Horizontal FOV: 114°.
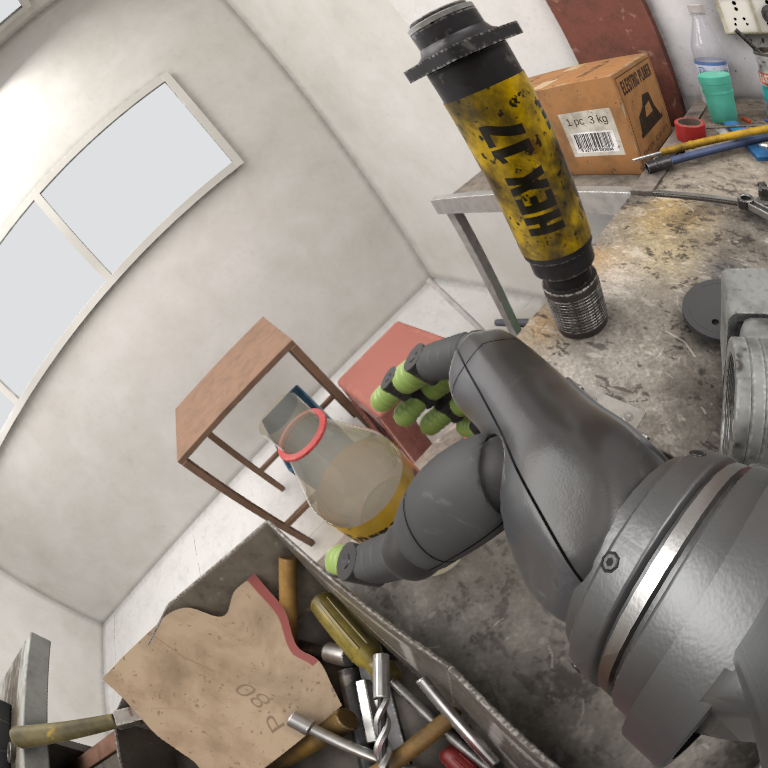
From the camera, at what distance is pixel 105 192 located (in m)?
1.253

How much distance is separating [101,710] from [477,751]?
2.646 metres

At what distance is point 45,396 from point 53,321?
381 millimetres

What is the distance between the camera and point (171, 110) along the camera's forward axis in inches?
49.57

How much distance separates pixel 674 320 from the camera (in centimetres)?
25.0

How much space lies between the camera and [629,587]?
49 millimetres

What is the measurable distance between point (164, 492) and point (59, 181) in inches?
66.73

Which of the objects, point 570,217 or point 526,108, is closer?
point 526,108

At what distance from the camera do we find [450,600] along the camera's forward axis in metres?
0.220

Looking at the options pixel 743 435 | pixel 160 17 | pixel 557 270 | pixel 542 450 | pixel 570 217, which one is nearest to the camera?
pixel 542 450

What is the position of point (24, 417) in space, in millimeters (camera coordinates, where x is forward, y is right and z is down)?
(1328, -1805, 168)

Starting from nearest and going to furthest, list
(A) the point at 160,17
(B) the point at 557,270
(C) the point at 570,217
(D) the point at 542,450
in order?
1. (D) the point at 542,450
2. (C) the point at 570,217
3. (B) the point at 557,270
4. (A) the point at 160,17

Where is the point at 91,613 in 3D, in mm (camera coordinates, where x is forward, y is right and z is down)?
(1758, -2004, 1572)

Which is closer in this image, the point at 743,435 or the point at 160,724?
the point at 743,435

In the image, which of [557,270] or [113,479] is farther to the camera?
[113,479]

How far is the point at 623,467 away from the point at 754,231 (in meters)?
0.401

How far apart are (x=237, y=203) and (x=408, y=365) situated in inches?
70.41

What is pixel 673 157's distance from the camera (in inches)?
13.93

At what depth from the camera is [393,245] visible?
207.0 cm

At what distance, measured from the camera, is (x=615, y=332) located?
28.1cm

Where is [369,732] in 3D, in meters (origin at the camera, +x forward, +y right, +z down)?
(0.165, -0.009, 0.211)

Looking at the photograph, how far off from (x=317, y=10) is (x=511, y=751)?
6.033 ft

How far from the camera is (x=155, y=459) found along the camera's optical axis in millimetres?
1772
